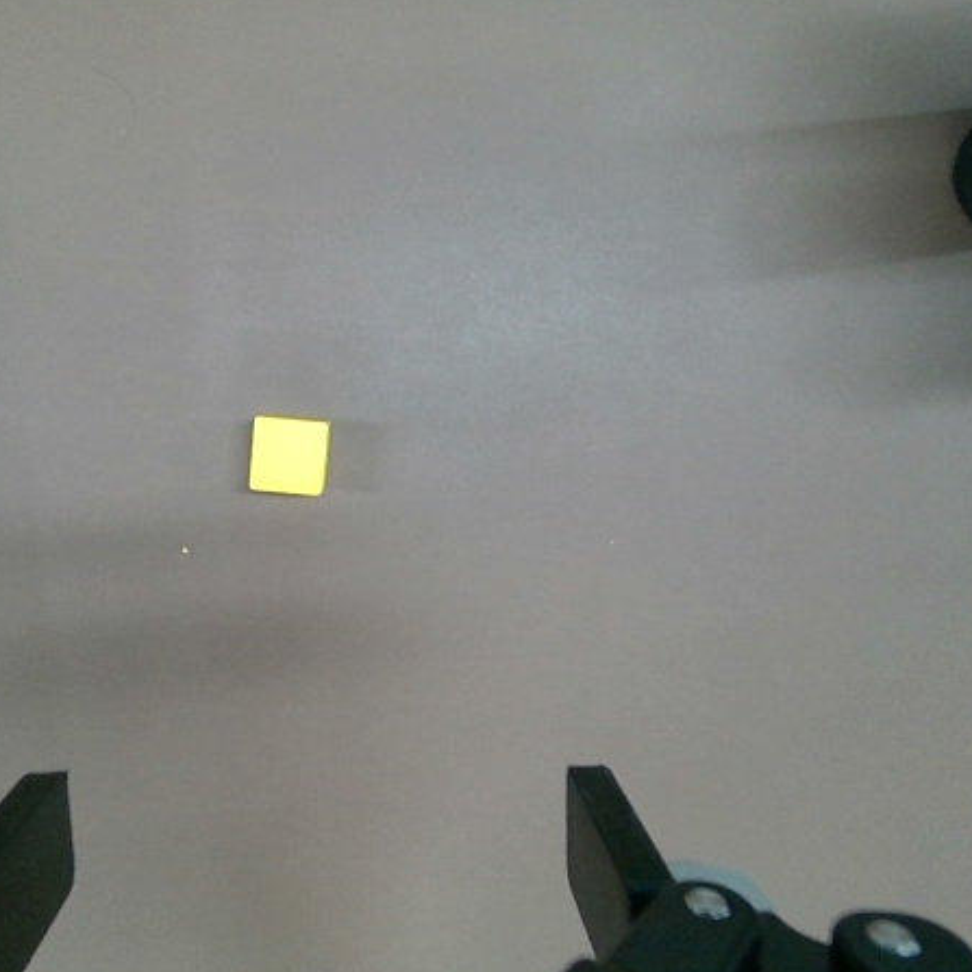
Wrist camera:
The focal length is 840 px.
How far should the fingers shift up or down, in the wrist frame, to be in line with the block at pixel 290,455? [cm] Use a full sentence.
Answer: For the arm to point straight at the block at pixel 290,455, its up/down shift in the gripper's own frame is 2.9 centimetres up.
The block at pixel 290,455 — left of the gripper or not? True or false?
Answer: true
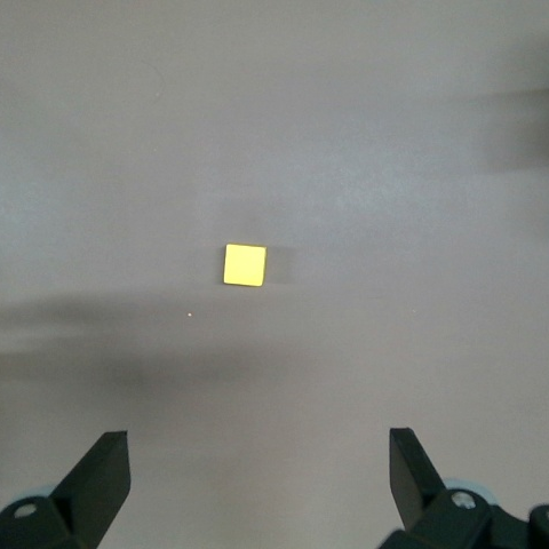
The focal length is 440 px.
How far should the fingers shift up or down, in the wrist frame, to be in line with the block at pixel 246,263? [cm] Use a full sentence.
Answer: For the arm to point straight at the block at pixel 246,263, its up/down shift in the gripper's own frame is 3.1 centimetres up.
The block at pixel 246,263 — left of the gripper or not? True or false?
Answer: true
